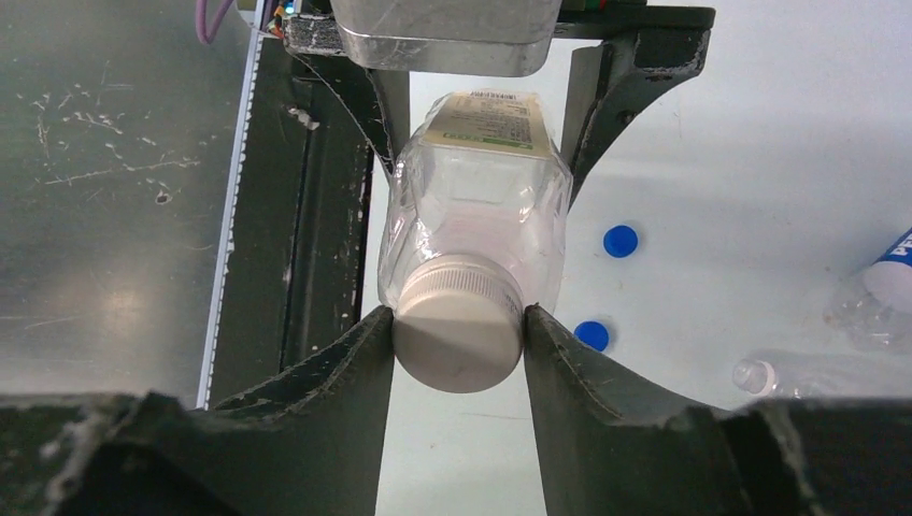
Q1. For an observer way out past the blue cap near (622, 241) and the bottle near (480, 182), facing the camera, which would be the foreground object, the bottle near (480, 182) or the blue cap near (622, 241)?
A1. the blue cap

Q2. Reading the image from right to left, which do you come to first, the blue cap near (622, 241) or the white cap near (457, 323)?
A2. the blue cap

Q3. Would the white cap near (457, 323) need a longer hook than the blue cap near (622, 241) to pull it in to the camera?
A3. no

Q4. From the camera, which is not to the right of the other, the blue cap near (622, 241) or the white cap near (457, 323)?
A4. the white cap

